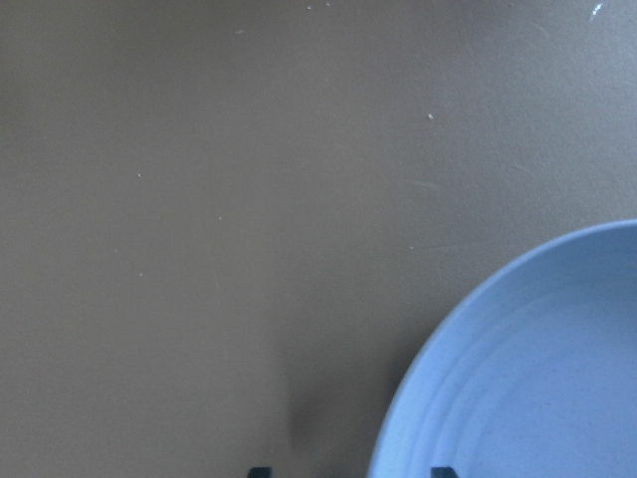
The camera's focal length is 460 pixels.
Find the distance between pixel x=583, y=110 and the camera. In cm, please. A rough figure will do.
About 21 centimetres.

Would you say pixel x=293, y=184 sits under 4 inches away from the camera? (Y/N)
N.

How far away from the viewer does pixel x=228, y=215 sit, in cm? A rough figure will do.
About 19 centimetres.

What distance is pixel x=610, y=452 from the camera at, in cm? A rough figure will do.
About 19 centimetres.

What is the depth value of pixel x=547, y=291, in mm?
About 185 millimetres.

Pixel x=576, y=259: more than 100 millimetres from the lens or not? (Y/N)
Y.

